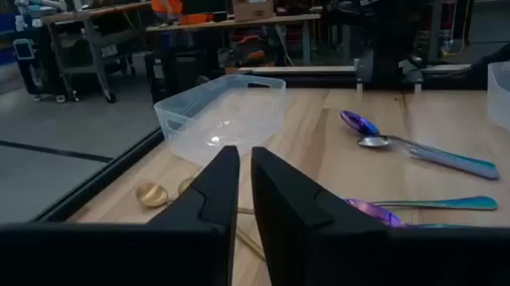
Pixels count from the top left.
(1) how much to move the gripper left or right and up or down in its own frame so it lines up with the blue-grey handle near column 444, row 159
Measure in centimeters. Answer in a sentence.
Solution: To center the blue-grey handle near column 444, row 159 on the tool axis, the gripper moves 26.9 cm to the right and 14.1 cm down.
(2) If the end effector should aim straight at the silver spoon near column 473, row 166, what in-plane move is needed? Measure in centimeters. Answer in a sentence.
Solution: Aiming the tool tip at the silver spoon near column 473, row 166 without moving forward requires 29.2 cm to the right and 14.1 cm down.
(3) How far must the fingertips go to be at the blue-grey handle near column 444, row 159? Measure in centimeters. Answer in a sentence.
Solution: The gap from the gripper tips to the blue-grey handle near column 444, row 159 is around 40.0 cm.
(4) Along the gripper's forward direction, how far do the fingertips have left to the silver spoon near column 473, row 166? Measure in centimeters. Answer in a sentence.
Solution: Depth-wise, along the approach, the silver spoon near column 473, row 166 lies in front of the fingers by 24.2 cm.
